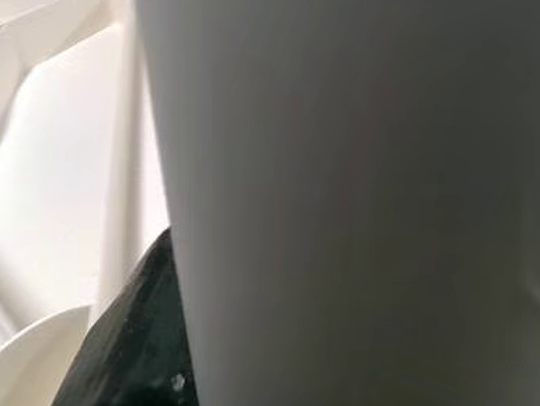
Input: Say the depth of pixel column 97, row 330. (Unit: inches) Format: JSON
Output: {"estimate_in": 2.6}
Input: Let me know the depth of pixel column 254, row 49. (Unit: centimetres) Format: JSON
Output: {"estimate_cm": 4.6}
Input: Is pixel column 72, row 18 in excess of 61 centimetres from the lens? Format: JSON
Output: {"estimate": false}
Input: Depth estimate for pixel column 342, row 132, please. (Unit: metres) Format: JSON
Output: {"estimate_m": 0.047}
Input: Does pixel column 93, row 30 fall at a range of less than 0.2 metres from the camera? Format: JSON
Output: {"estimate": false}
